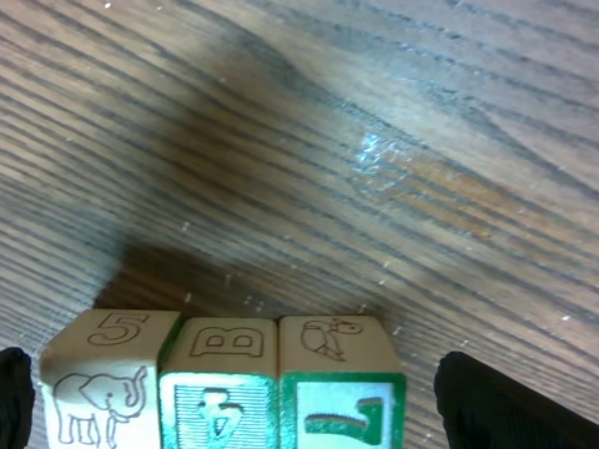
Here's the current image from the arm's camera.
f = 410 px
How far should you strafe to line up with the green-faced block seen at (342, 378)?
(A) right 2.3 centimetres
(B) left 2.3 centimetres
(A)
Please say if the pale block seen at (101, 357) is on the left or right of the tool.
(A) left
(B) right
(A)
